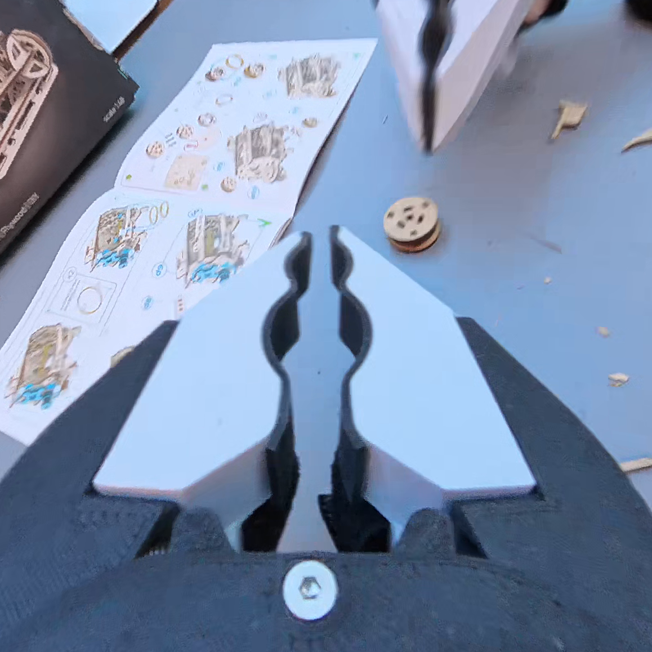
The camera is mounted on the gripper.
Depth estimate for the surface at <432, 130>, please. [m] Around 0.17m
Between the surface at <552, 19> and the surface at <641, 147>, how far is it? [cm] Around 11cm
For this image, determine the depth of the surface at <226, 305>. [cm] Around 10cm
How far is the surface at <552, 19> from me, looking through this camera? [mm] Around 255mm
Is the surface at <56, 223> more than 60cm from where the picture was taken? Nope
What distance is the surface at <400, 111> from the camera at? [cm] Around 26cm
